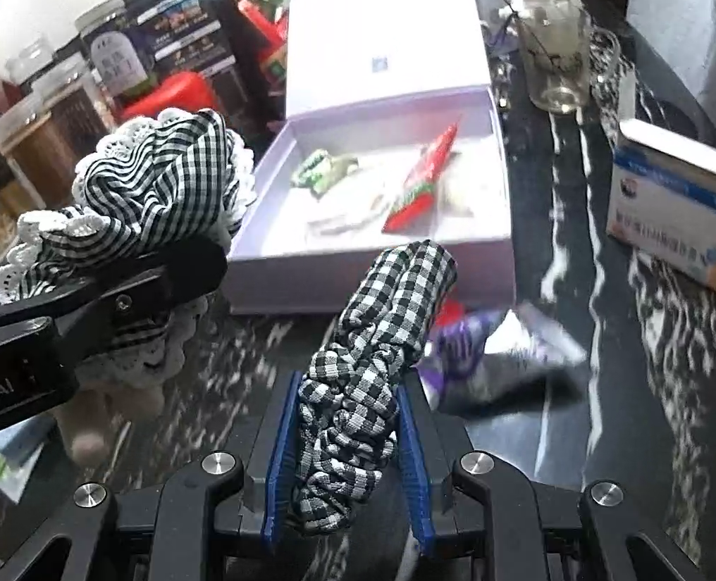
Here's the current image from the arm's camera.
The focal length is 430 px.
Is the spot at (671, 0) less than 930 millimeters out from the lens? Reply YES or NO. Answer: YES
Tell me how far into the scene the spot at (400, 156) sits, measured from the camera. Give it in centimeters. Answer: Close to 43.1 centimeters.
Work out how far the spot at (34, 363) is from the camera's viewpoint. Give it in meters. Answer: Roughly 0.070 meters from the viewpoint.
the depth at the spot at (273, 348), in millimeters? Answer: It's 310 millimeters away.
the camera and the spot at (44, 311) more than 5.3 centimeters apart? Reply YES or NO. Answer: YES
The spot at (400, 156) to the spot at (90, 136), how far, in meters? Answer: Somewhere around 0.310 meters.
